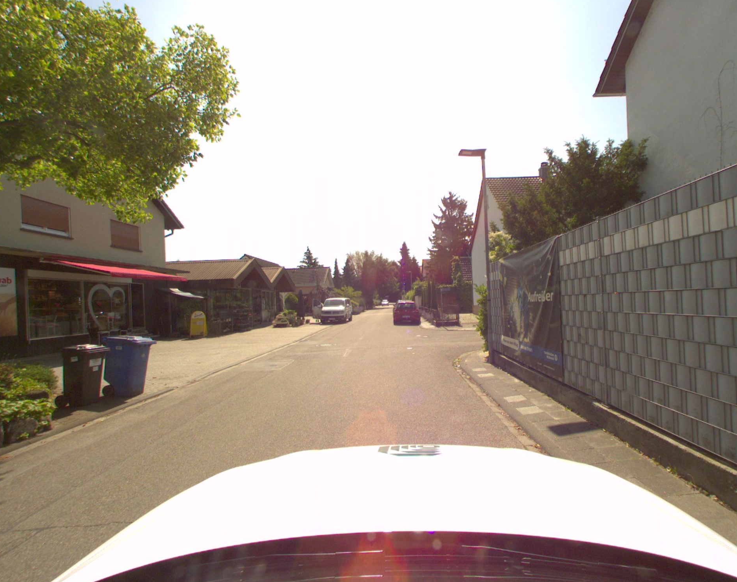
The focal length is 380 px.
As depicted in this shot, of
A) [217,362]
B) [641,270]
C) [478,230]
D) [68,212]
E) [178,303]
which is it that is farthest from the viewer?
[478,230]

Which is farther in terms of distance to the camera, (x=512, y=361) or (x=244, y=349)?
(x=244, y=349)

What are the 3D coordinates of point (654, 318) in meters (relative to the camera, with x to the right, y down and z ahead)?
(2.56, 0.24, 3.16)

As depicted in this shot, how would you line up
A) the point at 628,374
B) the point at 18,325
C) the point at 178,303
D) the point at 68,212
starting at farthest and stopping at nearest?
the point at 178,303
the point at 68,212
the point at 18,325
the point at 628,374

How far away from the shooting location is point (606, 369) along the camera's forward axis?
394 cm

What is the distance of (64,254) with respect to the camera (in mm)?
15211

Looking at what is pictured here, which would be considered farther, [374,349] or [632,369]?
[374,349]

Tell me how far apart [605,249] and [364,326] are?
20192 mm

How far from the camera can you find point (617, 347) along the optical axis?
3720 mm

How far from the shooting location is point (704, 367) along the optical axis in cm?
260

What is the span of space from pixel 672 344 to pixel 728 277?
76 cm

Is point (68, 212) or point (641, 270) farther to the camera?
point (68, 212)

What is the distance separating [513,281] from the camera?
23.1ft

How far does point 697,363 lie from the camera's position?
2.67m

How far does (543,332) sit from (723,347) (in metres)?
3.37

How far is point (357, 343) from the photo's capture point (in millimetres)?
14408

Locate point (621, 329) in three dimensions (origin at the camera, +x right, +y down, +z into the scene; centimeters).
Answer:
(261, 39, 366)

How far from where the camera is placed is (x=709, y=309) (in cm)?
255

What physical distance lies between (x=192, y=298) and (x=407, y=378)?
715 inches

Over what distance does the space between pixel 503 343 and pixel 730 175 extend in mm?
5705

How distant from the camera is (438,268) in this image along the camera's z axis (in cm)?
6226

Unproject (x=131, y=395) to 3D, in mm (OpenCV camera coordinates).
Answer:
(-4226, 1872, 7258)

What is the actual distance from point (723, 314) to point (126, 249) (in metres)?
22.2
